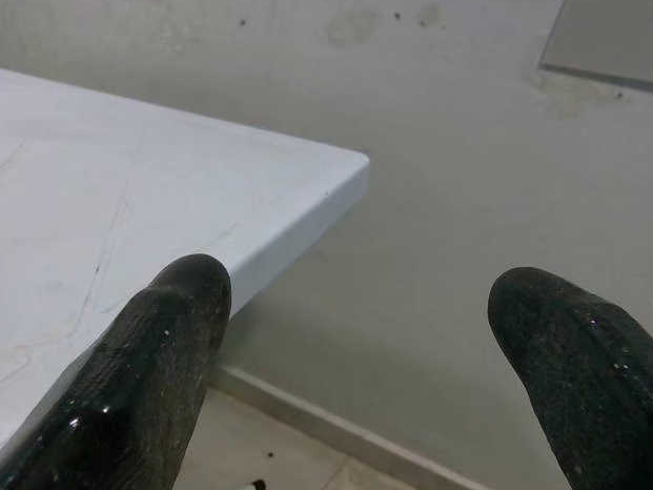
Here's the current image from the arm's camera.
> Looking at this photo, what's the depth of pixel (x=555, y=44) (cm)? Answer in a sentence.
It's 47.4 cm away.
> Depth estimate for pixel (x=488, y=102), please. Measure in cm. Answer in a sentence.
That's 52.7 cm.
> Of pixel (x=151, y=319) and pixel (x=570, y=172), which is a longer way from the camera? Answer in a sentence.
Pixel (x=570, y=172) sits farther back.
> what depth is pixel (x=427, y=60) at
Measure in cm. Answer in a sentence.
I'd say 53.7 cm.
